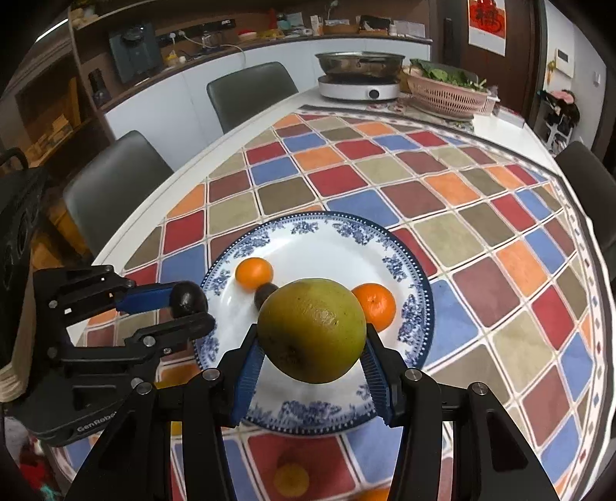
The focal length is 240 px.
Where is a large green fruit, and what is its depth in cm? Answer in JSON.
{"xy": [311, 324], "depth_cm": 9.0}
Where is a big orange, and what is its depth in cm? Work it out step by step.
Pixel: (377, 301)
Edges: (367, 283), (388, 326)
Span in the image = sqrt((388 - 367)^2 + (326 - 283)^2) = 48 px
True span ≈ 3.6 cm
Depth = focal length * true span / span in the image = 240 * 3.6 / 48 = 18.0 cm
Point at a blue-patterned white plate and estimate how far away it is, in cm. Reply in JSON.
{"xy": [347, 249], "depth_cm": 23.2}
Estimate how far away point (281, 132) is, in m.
0.441
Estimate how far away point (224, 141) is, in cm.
46.5
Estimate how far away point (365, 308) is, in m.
0.166
